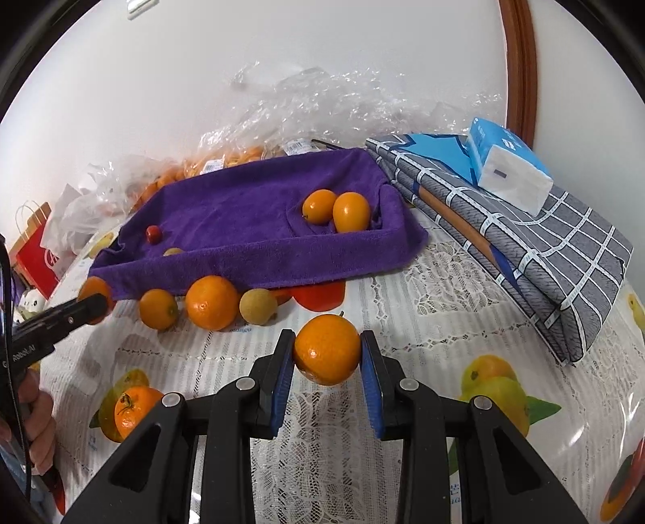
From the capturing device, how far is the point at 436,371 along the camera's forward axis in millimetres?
125

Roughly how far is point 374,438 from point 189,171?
0.505 metres

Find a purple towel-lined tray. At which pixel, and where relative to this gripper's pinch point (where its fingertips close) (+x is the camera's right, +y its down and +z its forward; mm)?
(250,258), offset (-56, -48, 41)

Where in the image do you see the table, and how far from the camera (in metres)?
(423, 282), 0.174 metres

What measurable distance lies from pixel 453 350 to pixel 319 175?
262mm

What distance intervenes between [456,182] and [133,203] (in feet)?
1.625

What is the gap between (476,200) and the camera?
0.559 feet

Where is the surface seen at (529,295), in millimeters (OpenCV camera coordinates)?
(139, 15, 128)

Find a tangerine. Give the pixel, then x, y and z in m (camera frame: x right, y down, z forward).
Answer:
[327, 349], at (0.000, 0.031, 0.100)

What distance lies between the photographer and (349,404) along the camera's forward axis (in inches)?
4.73

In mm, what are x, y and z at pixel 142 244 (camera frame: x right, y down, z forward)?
(-245, -39, 261)

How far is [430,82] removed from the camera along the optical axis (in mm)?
356

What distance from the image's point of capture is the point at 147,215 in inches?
11.22

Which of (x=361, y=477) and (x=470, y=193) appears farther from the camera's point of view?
(x=470, y=193)

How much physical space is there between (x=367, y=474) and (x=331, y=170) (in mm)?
312

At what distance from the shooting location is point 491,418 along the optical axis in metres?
0.055

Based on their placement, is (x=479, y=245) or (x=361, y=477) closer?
(x=361, y=477)

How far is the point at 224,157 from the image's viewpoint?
0.376m

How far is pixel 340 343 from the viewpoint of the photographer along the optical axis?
0.102m

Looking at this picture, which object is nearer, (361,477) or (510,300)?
(361,477)
